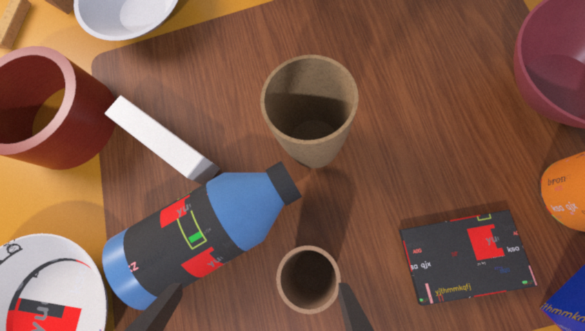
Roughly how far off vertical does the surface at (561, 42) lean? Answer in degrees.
36
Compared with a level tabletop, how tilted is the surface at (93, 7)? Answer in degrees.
45
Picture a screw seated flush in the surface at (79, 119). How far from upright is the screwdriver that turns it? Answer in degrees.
90
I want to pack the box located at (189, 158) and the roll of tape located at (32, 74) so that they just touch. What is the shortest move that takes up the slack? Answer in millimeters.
18
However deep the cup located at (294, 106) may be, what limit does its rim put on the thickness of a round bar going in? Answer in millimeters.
51
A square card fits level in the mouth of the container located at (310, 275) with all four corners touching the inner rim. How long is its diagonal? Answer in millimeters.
31
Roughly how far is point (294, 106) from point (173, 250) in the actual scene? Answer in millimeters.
128
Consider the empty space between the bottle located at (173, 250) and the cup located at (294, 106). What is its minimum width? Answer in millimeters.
7
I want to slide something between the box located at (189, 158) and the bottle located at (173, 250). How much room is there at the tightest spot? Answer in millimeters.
10
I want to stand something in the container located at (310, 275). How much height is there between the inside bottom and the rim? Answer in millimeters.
58
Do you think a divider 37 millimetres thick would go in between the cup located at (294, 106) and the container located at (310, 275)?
yes
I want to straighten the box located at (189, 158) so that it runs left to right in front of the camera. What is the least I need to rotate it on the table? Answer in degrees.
36
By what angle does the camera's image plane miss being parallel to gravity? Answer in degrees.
74
